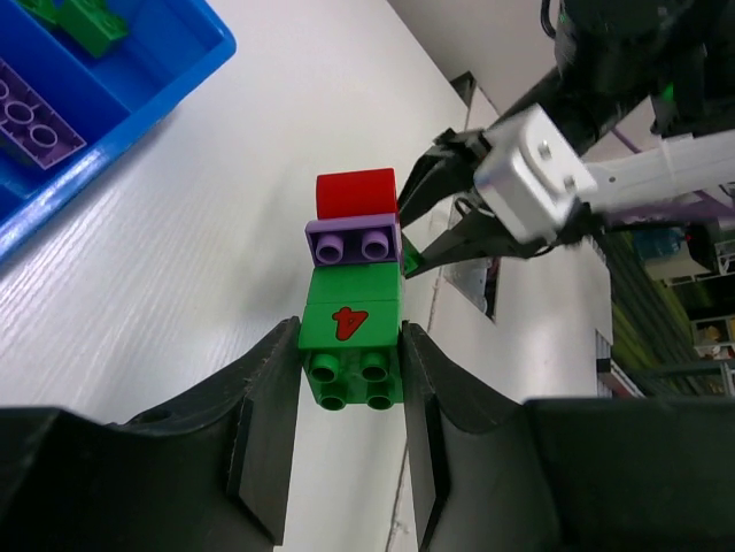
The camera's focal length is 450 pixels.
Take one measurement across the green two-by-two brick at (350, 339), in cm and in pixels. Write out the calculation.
Physical size ≈ 4.8 cm
Opposite edges: (349, 266), (351, 403)
Size in pixels = √((351 - 349)² + (403 - 266)²) = 137 px
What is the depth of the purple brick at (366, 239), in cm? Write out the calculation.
Physical size ≈ 3.3 cm
Opposite edges: (308, 243), (399, 237)
Size in pixels = √((399 - 308)² + (243 - 237)²) = 91 px
Depth = focal length · physical size / size in pixels = 450 · 3.3 / 91 = 16.3 cm
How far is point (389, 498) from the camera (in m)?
0.43
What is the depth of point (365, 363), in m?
0.14
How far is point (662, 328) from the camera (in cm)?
434.7
